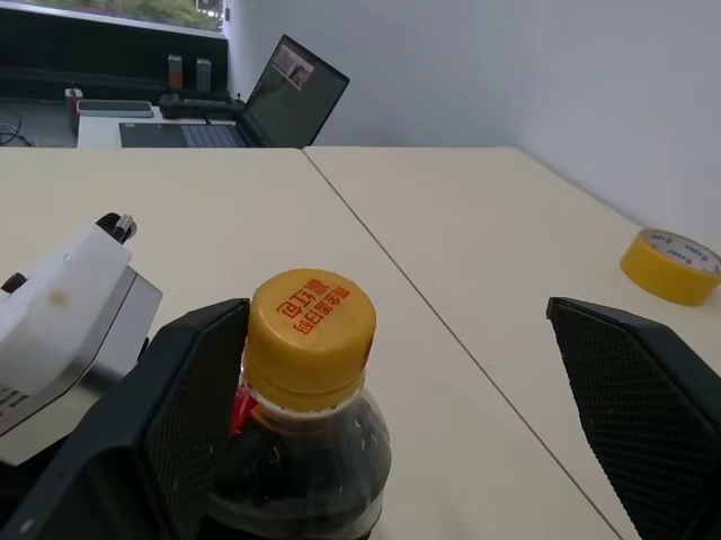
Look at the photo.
- the spot at pixel <104, 307> distance from viewpoint: 9.8 centimeters.
- the spot at pixel <666, 303> compared to the spot at pixel <282, 303>, nearer: The spot at pixel <282, 303>.
- camera range to the spot at pixel <612, 205>: 67.9 centimeters.
- depth to the spot at pixel <584, 359>: 8.8 centimeters.
- the spot at pixel <103, 351> z distance from camera: 9.5 centimeters.
- measured distance the spot at pixel <612, 205> to the spot at pixel <103, 351>: 74.7 centimeters.
- camera depth of the spot at pixel <106, 258>: 10.3 centimeters.
